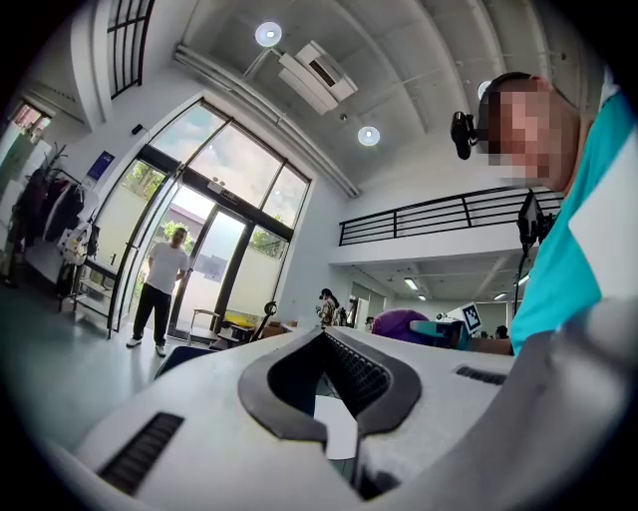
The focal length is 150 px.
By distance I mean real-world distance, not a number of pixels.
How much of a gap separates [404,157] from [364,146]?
123.8cm

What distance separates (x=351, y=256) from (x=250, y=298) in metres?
2.38

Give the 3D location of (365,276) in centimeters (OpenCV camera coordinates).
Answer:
(157.1, 83.8, 498.8)

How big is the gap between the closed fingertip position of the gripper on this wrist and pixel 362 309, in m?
5.84

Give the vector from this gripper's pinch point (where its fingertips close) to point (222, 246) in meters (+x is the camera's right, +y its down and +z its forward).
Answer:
(-1.772, -0.171, 2.366)

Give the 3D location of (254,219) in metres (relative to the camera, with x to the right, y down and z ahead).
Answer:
(-1.316, -0.681, 2.889)

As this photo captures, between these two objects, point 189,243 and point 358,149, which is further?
point 358,149

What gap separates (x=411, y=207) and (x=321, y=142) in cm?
324.3

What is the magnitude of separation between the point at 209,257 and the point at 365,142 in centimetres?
414.0

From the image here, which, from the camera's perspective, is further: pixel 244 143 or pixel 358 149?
pixel 358 149

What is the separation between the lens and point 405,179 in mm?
3427

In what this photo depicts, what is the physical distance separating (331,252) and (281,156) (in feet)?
9.37

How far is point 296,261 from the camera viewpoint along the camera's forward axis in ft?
10.62

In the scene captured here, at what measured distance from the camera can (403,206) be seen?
3199 mm

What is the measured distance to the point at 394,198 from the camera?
3.46m

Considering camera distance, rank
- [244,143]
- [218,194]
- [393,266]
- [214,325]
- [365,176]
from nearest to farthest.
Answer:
[214,325] < [218,194] < [244,143] < [393,266] < [365,176]

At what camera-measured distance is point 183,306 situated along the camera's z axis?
6.255 ft

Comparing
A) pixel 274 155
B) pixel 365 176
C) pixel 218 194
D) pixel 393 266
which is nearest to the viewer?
pixel 218 194

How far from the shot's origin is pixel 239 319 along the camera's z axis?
8.373ft

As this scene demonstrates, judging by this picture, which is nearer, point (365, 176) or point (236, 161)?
point (236, 161)

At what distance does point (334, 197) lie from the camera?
170.63 inches

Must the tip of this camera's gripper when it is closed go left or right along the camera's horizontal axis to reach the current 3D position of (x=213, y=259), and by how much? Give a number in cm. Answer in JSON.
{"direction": "left", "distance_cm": 187.4}

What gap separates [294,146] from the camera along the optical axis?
3360 millimetres

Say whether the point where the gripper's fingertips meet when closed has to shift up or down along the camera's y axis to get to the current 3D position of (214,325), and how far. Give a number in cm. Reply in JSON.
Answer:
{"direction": "down", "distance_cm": 105.5}

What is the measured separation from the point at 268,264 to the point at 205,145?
280.0 cm

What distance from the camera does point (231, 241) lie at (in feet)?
8.53

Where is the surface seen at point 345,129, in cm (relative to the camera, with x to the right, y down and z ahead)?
(74.3, -352.9, 356.9)
